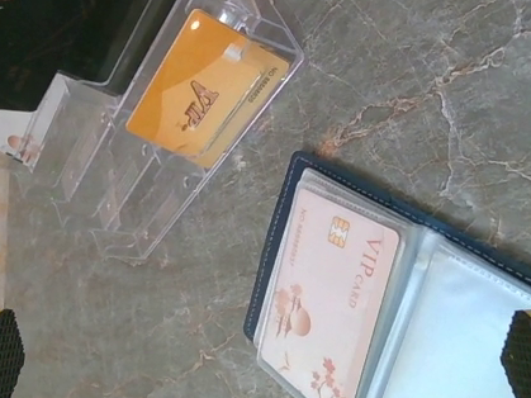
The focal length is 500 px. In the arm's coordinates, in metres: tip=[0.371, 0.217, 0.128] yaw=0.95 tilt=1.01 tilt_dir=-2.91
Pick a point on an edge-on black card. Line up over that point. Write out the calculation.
Edge-on black card: at (46, 13)
Going straight down, the gripper lands at: (505, 284)
Gap right in the image: about -0.154 m
Gap up in the image: about 0.114 m
Image right, in the arm's axes = (cos(yaw), sin(yaw)) = (cos(0.95), sin(0.95)) = (0.582, 0.813)
Image up, in the arm's axes = (-sin(yaw), cos(yaw)) = (-0.813, 0.582)
Move = gap right * image right + gap up * image up = -0.154 * (0.582, 0.813) + 0.114 * (-0.813, 0.582) = (-0.182, -0.059) m
New position = tip + move = (0.371, 0.217) + (-0.182, -0.059) = (0.189, 0.158) m
Length of the move = sqrt((-0.182)^2 + (-0.059)^2) = 0.191 m
Lined up to begin with (within 0.02 m)? 0.191 >= 0.02, so no
